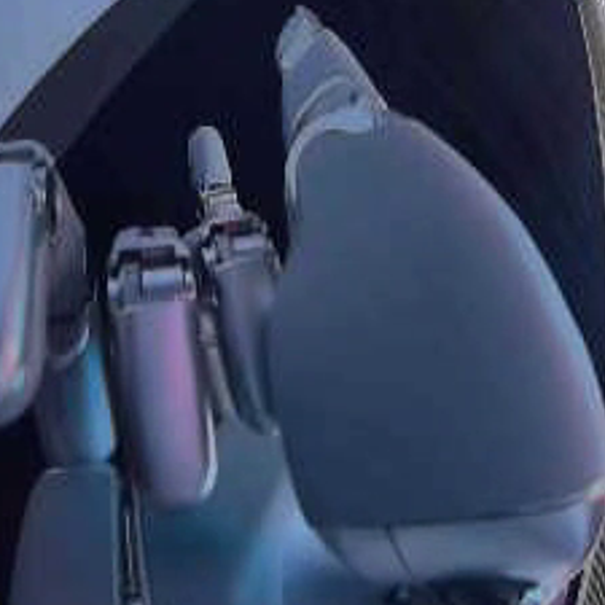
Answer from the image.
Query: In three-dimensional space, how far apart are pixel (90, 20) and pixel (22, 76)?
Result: about 60 mm
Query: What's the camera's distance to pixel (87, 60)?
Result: about 216 mm
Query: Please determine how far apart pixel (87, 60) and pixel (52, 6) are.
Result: about 75 mm
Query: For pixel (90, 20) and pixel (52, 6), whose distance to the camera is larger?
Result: pixel (90, 20)
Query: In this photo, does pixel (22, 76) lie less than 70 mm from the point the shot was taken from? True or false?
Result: false
